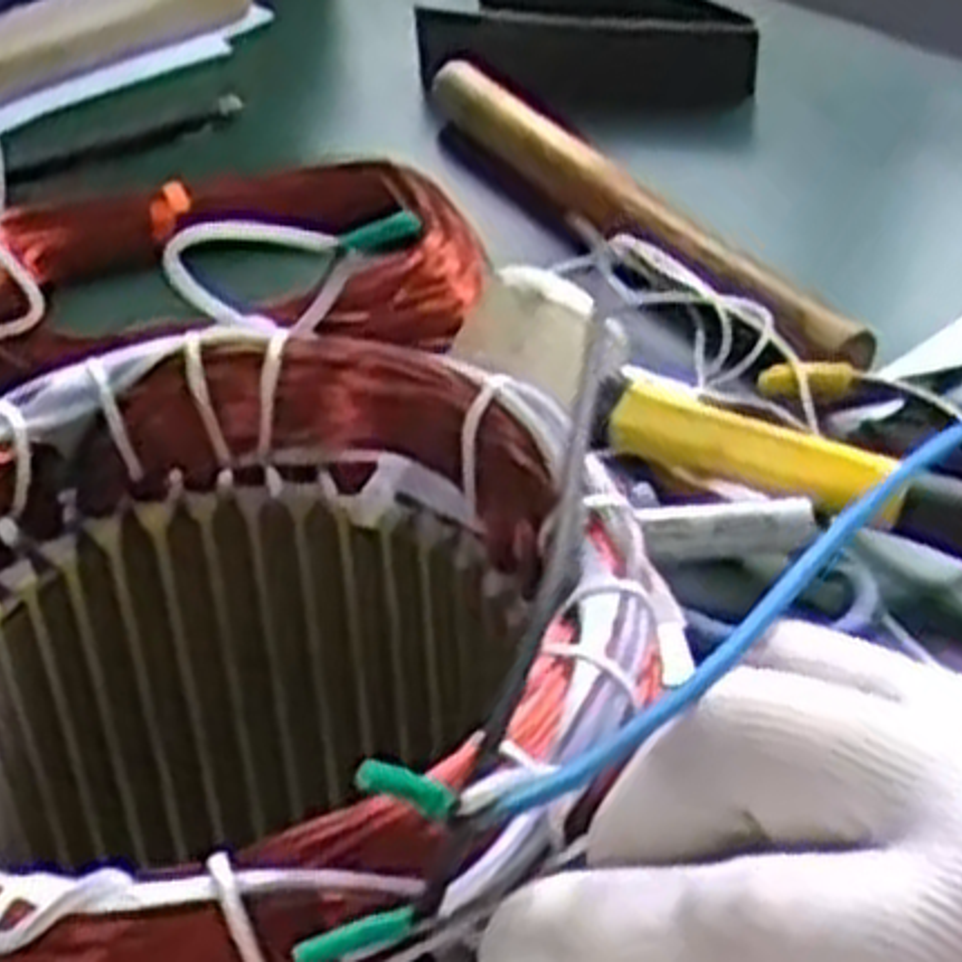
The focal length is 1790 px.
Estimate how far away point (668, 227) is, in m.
0.630
